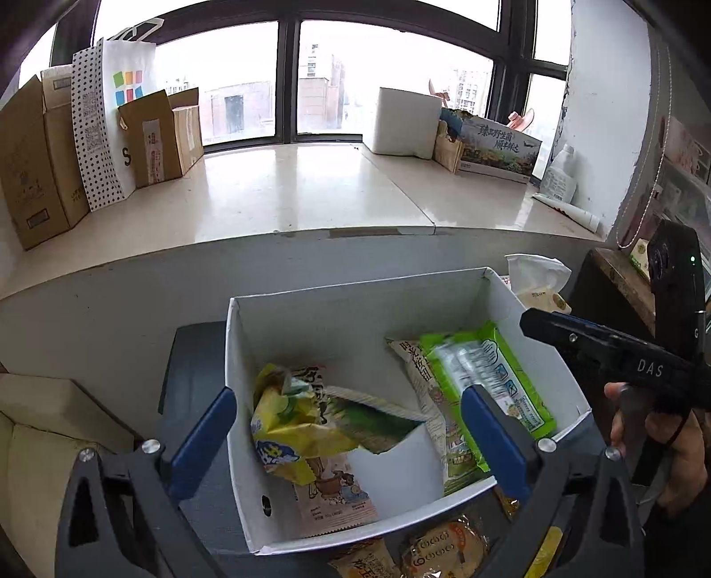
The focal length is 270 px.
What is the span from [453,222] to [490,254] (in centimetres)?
9.1

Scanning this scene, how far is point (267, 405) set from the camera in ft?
0.621

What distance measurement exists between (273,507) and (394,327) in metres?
0.229

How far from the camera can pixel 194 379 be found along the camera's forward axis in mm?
296

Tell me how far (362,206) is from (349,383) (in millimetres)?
235

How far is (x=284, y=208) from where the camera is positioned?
1.132 feet

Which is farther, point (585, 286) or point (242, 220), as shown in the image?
point (585, 286)

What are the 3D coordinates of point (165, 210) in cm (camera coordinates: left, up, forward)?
(30.0, 15.9, 34.8)

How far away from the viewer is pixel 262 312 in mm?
249

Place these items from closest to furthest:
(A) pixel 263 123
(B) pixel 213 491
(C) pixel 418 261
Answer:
(B) pixel 213 491 < (C) pixel 418 261 < (A) pixel 263 123

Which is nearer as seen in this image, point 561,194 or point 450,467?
point 450,467

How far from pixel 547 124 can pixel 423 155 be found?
18.27 inches

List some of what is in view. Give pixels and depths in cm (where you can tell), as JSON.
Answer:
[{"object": "white open box", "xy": [337, 307], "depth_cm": 27.0}, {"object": "pink illustrated pack", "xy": [333, 493], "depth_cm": 20.3}, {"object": "paper bag", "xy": [110, 116]}, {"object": "white foam box", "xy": [409, 122], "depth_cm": 54.3}, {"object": "window ledge", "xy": [284, 191]}, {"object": "yellow crumpled bag", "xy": [289, 431], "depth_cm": 18.1}]

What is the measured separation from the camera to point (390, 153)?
600 millimetres

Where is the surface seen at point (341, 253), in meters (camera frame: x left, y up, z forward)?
(0.012, 0.068, 0.335)

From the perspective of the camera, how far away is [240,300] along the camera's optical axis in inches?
9.25

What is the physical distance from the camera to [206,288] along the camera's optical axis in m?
0.320

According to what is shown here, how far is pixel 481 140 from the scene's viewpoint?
0.532 meters
